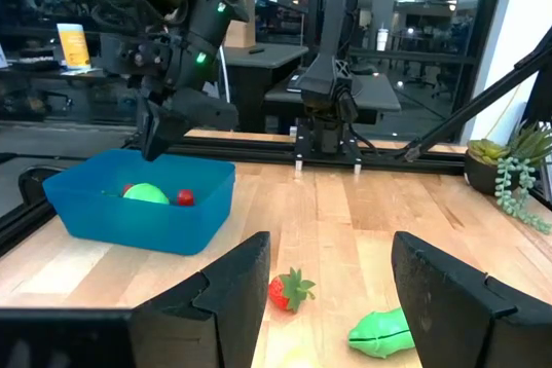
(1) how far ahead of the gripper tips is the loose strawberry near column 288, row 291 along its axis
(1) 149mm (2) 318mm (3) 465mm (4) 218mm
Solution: 1
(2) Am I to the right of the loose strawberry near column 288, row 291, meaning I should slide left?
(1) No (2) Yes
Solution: 2
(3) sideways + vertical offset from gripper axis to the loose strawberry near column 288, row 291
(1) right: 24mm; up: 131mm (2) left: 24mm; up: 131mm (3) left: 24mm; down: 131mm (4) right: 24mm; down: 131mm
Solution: 3
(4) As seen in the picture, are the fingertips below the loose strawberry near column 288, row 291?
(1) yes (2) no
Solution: 2
